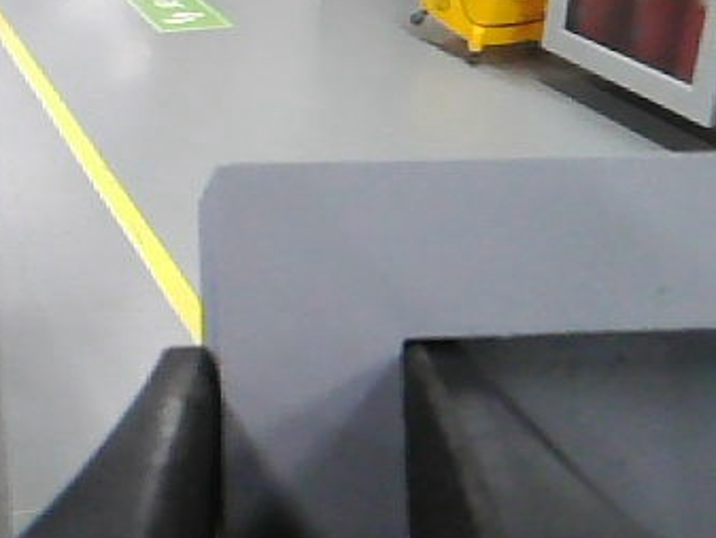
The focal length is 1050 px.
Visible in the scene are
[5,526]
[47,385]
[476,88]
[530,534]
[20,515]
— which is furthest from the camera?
[476,88]

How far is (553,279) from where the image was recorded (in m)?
0.117

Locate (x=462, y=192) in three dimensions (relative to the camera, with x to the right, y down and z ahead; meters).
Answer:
(0.012, -0.008, 0.116)

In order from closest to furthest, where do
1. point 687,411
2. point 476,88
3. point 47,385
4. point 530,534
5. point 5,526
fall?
1. point 530,534
2. point 687,411
3. point 5,526
4. point 47,385
5. point 476,88

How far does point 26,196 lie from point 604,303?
236.2 centimetres

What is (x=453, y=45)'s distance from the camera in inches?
138.69

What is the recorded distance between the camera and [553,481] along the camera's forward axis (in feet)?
0.293

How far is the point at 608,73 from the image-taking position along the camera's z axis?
9.830ft

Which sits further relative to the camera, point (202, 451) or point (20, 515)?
point (20, 515)

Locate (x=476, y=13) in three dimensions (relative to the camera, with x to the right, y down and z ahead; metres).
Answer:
(0.381, -0.810, 3.285)

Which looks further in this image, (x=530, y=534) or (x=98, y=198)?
(x=98, y=198)

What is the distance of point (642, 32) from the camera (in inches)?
112.74

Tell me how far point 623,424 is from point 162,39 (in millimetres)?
3399

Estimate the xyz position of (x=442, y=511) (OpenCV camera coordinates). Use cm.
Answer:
(0.8, 2.2, 10.0)

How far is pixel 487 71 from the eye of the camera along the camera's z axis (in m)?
3.324

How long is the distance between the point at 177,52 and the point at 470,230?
10.774 feet

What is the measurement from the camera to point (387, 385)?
0.115m

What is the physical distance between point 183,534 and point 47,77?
3.075 metres

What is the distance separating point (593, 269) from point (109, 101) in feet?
9.453

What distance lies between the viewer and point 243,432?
115 mm

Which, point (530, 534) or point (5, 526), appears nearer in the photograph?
point (530, 534)

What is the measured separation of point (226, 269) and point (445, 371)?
0.026 metres

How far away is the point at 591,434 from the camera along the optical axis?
127 mm
